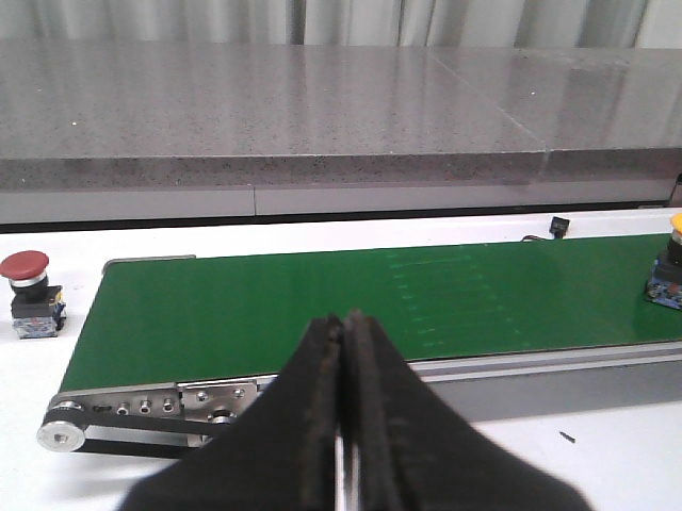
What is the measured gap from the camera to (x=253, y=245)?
24.70 inches

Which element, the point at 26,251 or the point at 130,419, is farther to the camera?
the point at 26,251

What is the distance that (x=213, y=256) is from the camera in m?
0.606

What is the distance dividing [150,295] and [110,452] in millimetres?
128

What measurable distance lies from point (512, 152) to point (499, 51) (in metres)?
0.643

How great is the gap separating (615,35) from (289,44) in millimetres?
815

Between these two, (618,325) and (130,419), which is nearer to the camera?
(130,419)

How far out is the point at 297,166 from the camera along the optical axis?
2.088 feet

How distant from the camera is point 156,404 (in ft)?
1.142

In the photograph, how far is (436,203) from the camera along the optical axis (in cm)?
70.5

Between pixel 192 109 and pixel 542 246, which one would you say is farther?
pixel 192 109

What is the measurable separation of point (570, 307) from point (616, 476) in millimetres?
128

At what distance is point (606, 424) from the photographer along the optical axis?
0.421 metres

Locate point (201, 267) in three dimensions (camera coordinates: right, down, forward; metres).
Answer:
(-0.125, 0.032, 0.468)

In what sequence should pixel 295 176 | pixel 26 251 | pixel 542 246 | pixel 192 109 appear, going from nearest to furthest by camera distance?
pixel 26 251
pixel 542 246
pixel 295 176
pixel 192 109

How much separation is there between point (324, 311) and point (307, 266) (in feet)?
0.212

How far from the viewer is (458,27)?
4.098 ft

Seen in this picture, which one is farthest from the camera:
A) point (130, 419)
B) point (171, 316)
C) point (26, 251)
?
point (26, 251)

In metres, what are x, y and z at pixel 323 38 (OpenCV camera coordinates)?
(-0.042, -0.443, 1.204)

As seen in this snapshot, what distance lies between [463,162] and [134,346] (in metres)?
0.449

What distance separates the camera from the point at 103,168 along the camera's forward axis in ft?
1.984

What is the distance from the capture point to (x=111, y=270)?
0.456 metres

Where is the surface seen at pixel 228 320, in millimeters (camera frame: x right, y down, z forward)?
(-88, 70, 409)
